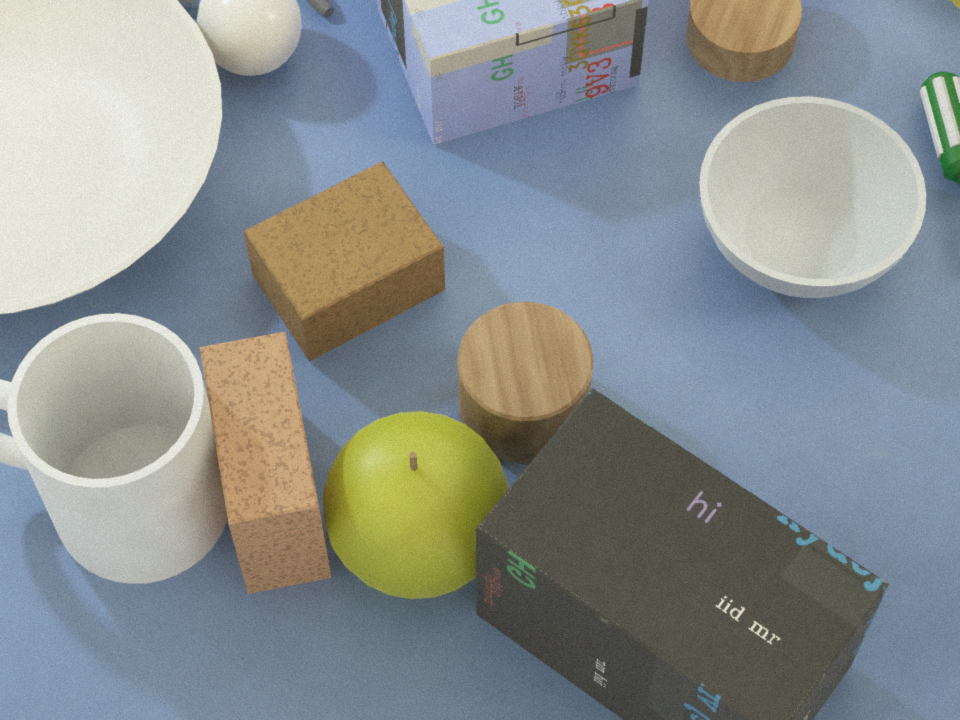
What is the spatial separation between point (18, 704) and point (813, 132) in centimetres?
37.6

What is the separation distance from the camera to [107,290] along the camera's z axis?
0.797 m

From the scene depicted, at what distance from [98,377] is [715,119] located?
279mm

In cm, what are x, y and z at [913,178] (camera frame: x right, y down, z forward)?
(16.7, -7.0, 78.0)

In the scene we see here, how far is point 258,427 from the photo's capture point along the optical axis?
697 millimetres

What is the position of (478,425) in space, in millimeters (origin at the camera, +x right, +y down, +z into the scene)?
(-1, 24, 747)

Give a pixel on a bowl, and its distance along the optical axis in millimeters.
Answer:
(811,196), 813 millimeters

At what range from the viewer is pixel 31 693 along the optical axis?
0.719 m

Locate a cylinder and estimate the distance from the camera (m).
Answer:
(522, 376), 0.736 m

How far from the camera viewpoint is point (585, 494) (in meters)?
0.668

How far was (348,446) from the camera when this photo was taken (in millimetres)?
710

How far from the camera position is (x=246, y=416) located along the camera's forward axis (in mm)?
699

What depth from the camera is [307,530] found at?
698mm

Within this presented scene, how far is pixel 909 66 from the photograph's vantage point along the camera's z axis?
848 millimetres

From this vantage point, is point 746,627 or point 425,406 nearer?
point 746,627

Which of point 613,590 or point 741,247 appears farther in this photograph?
point 741,247

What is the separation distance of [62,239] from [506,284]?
17.7 centimetres

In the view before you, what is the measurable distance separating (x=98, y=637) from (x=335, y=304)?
149mm

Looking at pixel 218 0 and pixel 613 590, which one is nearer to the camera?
pixel 613 590
